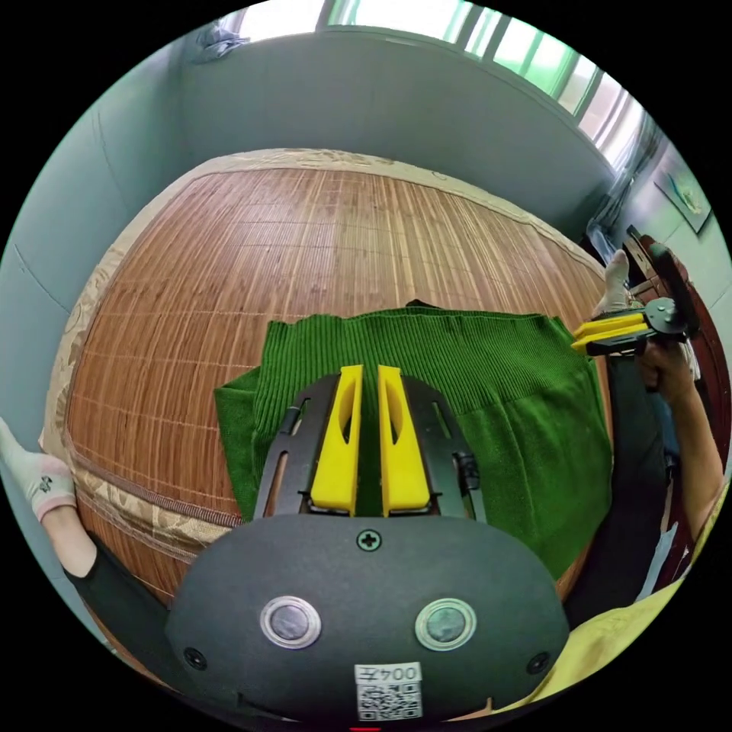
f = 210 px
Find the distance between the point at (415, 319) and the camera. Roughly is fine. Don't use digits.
Twenty-three centimetres

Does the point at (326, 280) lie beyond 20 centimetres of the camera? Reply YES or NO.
YES

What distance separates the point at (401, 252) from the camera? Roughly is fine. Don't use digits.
Twenty-nine centimetres

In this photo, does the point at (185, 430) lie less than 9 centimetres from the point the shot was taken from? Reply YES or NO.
NO

